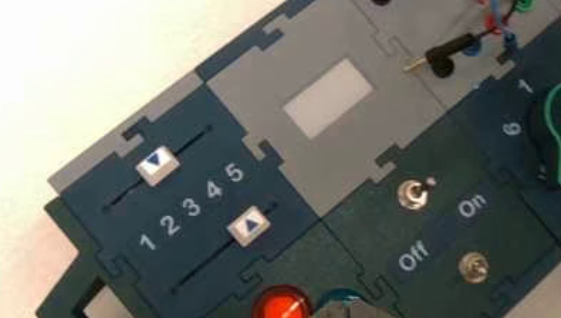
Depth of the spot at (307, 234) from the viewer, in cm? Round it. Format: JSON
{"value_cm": 34}
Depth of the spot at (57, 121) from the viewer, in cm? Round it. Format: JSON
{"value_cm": 43}
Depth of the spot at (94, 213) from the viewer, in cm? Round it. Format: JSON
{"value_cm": 33}
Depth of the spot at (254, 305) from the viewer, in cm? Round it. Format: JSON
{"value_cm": 32}
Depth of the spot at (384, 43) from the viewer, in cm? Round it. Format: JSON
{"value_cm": 37}
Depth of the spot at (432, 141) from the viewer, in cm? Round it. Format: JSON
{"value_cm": 36}
